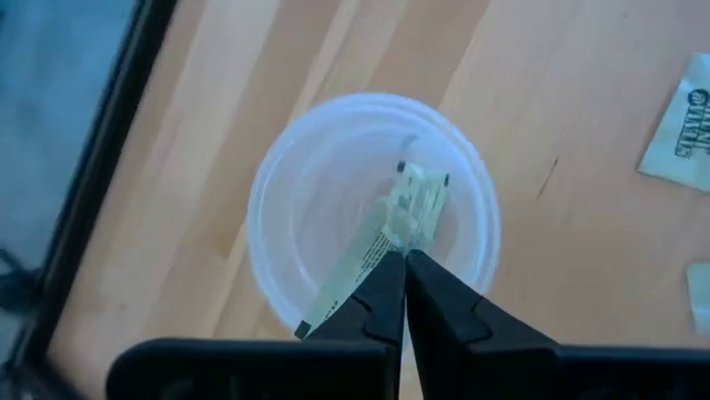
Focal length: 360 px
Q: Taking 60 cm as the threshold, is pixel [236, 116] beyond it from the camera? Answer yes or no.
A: No.
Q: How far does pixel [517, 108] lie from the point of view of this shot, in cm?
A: 20.2
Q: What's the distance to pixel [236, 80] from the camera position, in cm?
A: 26.9
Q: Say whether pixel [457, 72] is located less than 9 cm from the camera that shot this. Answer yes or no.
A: No.
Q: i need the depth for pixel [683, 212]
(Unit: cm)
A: 17.4
